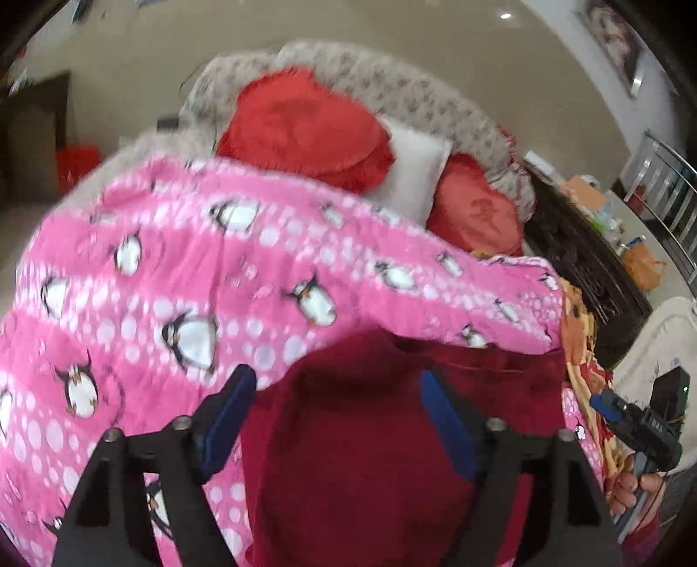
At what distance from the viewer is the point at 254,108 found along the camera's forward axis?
1.670 feet

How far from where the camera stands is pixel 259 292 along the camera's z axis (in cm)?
22.2

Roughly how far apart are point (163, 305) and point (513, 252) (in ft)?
3.088

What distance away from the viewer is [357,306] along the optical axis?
9.88 inches

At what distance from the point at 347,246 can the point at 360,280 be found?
4.7cm

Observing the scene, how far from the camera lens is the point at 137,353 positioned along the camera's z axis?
17.1 centimetres

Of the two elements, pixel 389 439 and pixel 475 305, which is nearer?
pixel 389 439

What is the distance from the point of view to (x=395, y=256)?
336 millimetres

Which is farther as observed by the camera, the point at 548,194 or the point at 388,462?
the point at 548,194

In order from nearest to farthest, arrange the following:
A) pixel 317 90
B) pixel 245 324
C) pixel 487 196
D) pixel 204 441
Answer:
pixel 204 441
pixel 245 324
pixel 317 90
pixel 487 196

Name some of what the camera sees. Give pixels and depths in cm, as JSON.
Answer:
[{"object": "dark red garment", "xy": [370, 457], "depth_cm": 16.1}]

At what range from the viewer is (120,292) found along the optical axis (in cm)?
17.9

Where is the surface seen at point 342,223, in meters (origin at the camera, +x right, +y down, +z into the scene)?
(0.007, -0.093, 0.322)

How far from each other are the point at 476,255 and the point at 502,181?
1.339 feet

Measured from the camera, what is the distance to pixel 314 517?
130mm

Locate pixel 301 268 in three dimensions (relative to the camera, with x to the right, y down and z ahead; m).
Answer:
(-0.033, -0.029, 0.249)

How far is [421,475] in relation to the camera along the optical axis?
0.157m

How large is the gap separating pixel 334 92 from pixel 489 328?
24.28 inches
